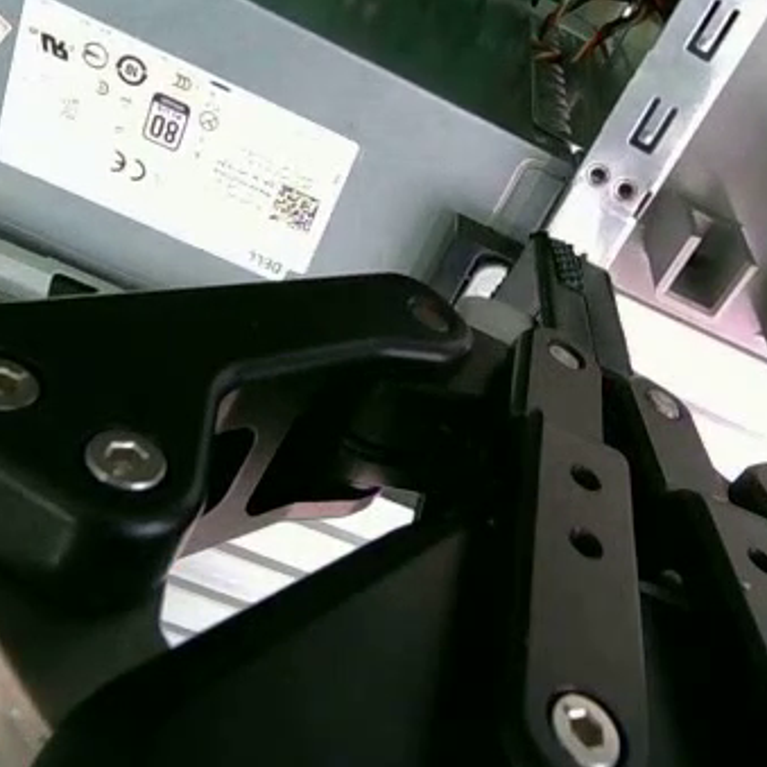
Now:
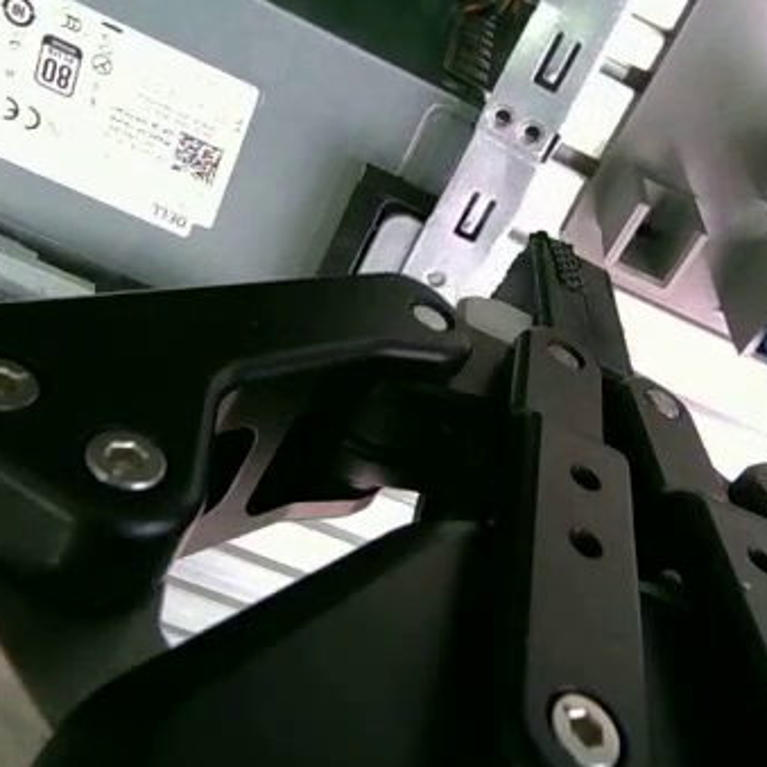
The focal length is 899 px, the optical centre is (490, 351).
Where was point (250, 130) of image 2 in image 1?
[347, 182]
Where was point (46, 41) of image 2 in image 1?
[156, 99]
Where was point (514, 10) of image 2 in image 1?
[589, 58]
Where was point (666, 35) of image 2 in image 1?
hidden
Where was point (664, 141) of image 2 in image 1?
[710, 173]
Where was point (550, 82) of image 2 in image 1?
[646, 144]
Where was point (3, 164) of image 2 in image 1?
[109, 213]
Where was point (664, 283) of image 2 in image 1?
[712, 312]
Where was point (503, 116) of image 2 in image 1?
[598, 174]
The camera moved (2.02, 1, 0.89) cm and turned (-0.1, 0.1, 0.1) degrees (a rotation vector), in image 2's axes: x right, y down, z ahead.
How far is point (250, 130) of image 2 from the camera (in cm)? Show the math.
Same point in image 1: (347, 182)
Lens distortion: small
Without the rotation = (347, 182) rotated by (0.1, -0.1, -0.1) degrees = (345, 181)
Disparity in x = 345 − 250 = 95 px
Pixels from centre = 345 − 490 = -145 px
Depth = (focal length × move right − pixels from centre × move ahead) ÷ disparity = (899 × 2.02 − (-145) × 0.89) ÷ 95 = (1815.98 − (-129.05)) ÷ 95 = 1945.03 ÷ 95 = 20.5 cm
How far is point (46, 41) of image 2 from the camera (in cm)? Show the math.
Same point in image 1: (156, 99)
Lens distortion: small
Without the rotation = (156, 99) rotated by (0.1, -0.1, -0.1) degrees = (154, 98)
Disparity in x = 154 − 46 = 108 px
Pixels from centre = 154 − 490 = -336 px
Depth = (focal length × move right − pixels from centre × move ahead) ÷ disparity = (899 × 2.02 − (-336) × 0.89) ÷ 108 = (1815.98 − (-299.04)) ÷ 108 = 2115.02 ÷ 108 = 19.6 cm
